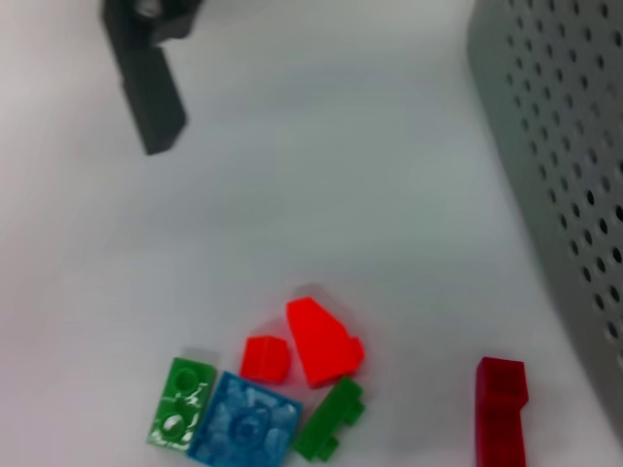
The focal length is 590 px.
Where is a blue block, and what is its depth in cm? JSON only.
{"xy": [243, 424], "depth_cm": 21.6}
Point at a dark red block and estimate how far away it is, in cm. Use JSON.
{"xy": [501, 410], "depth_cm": 21.9}
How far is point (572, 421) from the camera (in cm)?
22.6
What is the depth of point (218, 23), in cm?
28.2
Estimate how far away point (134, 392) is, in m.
0.226
